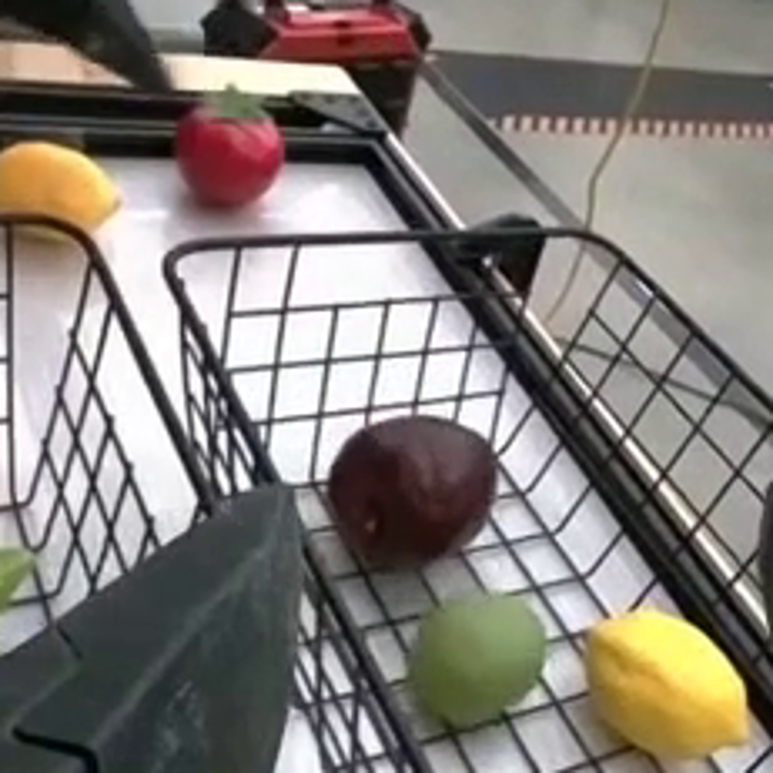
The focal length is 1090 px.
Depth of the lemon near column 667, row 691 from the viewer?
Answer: 42.7 centimetres
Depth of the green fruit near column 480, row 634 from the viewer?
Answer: 42.5 centimetres
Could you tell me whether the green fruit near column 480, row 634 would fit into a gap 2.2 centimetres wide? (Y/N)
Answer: N
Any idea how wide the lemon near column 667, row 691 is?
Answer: 5.5 centimetres
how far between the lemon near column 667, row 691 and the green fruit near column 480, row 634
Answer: 7.7 centimetres
